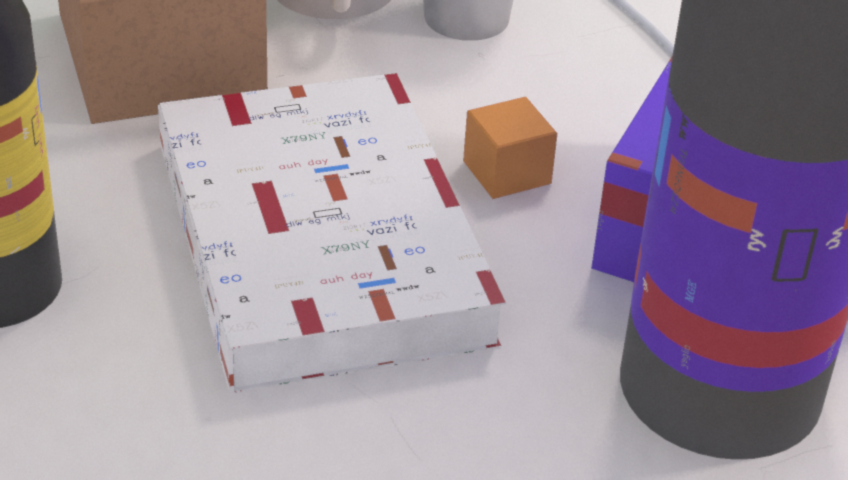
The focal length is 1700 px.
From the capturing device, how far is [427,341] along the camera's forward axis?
2.422ft

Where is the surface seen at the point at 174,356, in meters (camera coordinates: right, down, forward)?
(-0.108, 0.050, 0.737)

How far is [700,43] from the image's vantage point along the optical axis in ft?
1.979

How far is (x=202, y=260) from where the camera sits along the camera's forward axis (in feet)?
2.451

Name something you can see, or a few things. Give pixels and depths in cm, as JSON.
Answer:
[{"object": "cube", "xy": [509, 147], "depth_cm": 81.2}]

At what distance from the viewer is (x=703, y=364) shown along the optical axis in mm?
677

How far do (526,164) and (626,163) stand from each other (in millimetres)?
84

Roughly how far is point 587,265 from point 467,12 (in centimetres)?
19.2

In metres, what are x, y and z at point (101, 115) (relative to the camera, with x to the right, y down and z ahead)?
(-0.163, -0.063, 0.859)

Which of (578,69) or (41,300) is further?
(578,69)

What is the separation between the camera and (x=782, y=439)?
0.705 m

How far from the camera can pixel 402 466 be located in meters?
0.695

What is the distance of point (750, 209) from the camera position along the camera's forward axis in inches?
24.53

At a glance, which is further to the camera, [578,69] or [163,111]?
[578,69]

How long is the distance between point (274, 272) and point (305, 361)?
4.4 cm

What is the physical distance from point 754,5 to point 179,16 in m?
0.351

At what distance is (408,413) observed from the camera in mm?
718

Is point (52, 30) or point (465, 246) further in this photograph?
point (52, 30)
